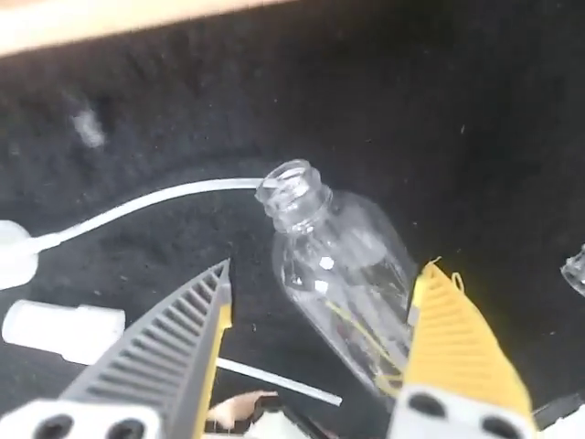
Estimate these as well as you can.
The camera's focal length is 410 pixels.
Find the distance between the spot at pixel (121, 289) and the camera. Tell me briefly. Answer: The spot at pixel (121, 289) sits about 18.7 centimetres away.
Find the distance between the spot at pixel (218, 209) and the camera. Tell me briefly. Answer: The spot at pixel (218, 209) sits about 16.9 centimetres away.
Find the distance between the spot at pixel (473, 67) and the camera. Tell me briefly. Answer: The spot at pixel (473, 67) sits about 14.7 centimetres away.
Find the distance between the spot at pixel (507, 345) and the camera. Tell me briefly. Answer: The spot at pixel (507, 345) sits about 19.7 centimetres away.
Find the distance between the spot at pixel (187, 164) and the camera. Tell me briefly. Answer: The spot at pixel (187, 164) sits about 16.1 centimetres away.
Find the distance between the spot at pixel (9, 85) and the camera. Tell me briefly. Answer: The spot at pixel (9, 85) sits about 14.9 centimetres away.
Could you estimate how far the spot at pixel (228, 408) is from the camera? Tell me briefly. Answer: 21.7 centimetres or so.
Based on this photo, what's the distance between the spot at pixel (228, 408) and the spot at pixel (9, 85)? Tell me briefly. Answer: I'd say 17.6 centimetres.
